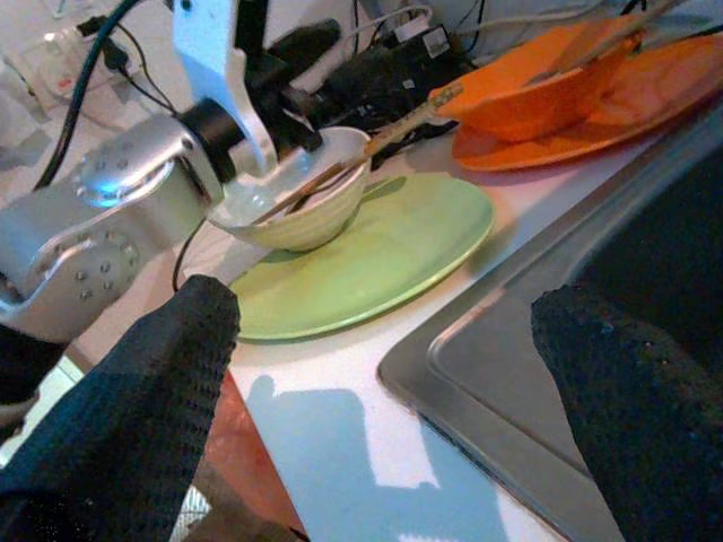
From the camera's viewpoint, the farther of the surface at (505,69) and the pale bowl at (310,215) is the surface at (505,69).
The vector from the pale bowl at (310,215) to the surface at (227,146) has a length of 109 mm.
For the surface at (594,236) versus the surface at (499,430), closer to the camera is the surface at (499,430).
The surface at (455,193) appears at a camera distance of 361 mm.
